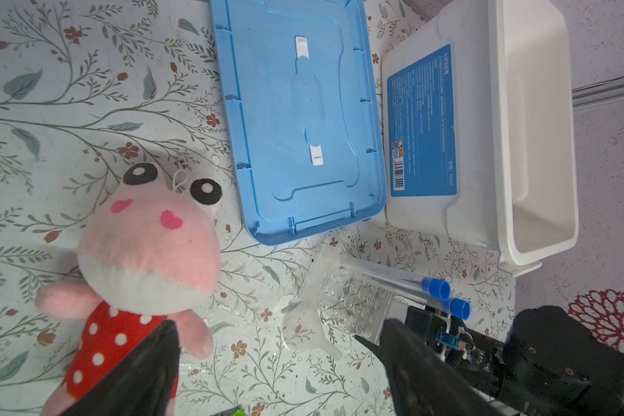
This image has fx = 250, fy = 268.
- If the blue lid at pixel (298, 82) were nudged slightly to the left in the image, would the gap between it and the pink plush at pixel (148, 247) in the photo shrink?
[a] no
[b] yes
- b
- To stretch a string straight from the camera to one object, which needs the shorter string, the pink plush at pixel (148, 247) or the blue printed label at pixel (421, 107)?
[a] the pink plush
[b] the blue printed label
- a
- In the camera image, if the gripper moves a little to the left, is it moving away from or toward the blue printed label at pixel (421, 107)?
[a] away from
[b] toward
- a
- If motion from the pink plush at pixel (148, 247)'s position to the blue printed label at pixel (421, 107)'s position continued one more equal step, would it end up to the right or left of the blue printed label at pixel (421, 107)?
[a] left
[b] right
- b
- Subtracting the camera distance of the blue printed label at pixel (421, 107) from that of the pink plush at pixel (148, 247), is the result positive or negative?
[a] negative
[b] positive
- a
